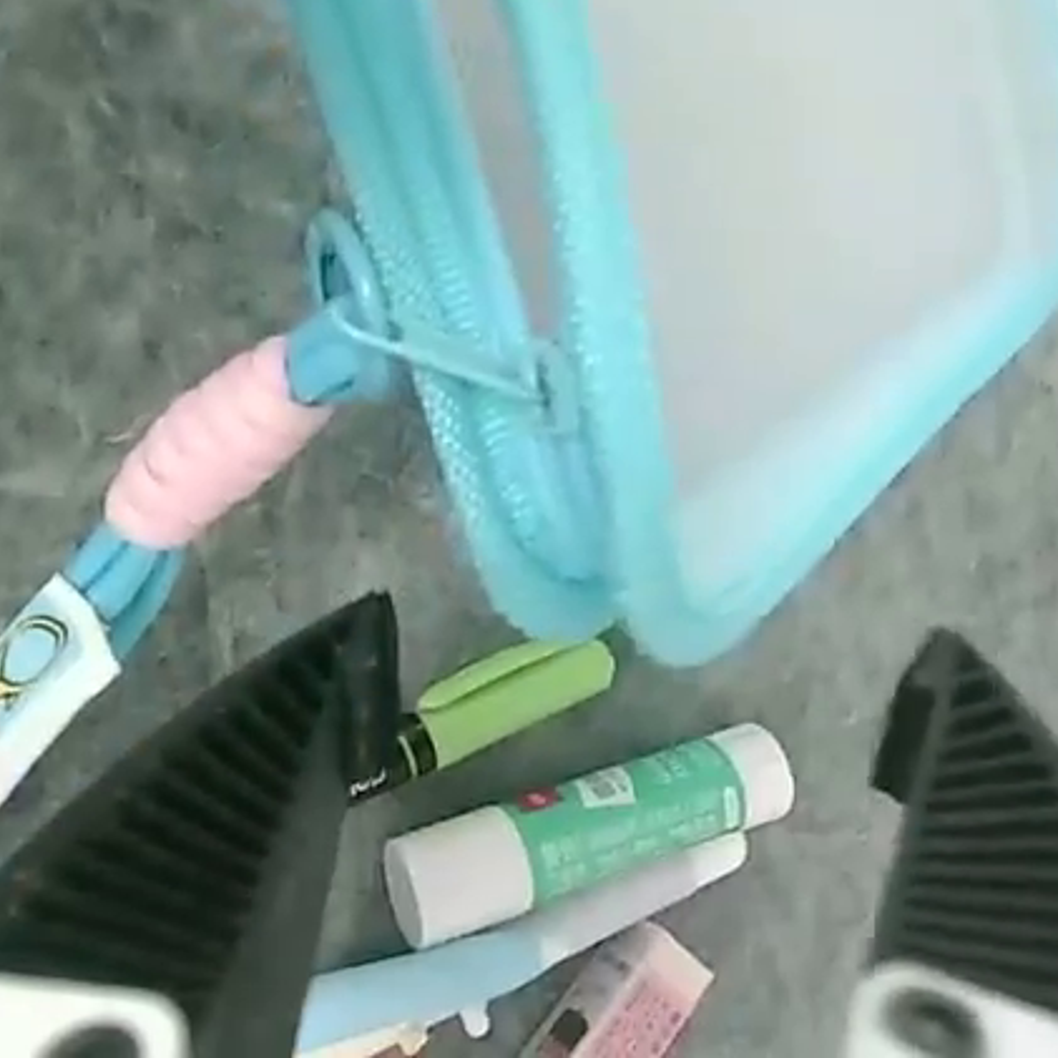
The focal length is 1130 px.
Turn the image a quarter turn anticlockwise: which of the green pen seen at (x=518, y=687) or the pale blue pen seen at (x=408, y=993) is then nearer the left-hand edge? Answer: The green pen
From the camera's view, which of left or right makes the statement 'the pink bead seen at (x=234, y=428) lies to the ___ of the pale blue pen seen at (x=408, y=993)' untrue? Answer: Right
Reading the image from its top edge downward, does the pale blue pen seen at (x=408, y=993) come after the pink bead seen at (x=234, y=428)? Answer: Yes
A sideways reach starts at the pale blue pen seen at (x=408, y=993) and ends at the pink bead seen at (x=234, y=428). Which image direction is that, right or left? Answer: Left
